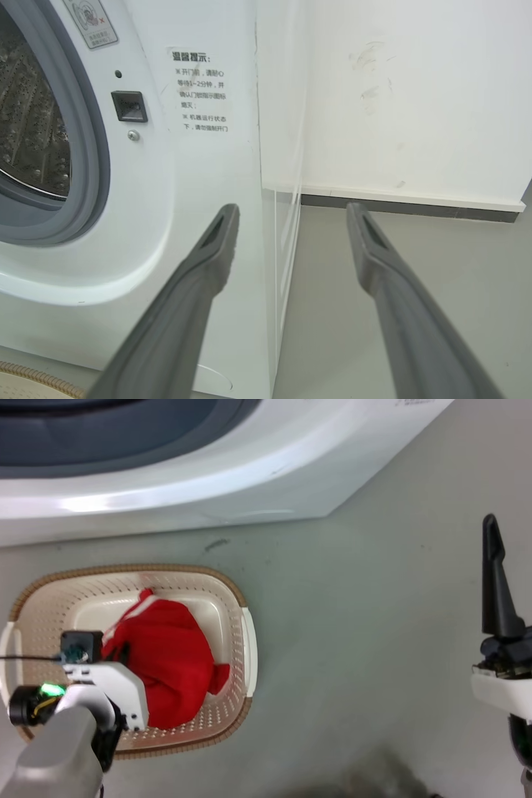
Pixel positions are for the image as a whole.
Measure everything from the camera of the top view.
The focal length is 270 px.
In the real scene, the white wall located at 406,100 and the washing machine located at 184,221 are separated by 688 mm, point to point.
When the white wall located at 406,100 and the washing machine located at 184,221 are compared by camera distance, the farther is the white wall.
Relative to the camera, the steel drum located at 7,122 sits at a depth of 476 mm.
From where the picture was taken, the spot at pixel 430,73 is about 640 mm away.
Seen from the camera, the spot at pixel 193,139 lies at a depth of 189 mm.
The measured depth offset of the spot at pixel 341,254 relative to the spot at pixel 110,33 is 548 mm.
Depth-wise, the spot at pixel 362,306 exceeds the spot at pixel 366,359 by 95 mm.
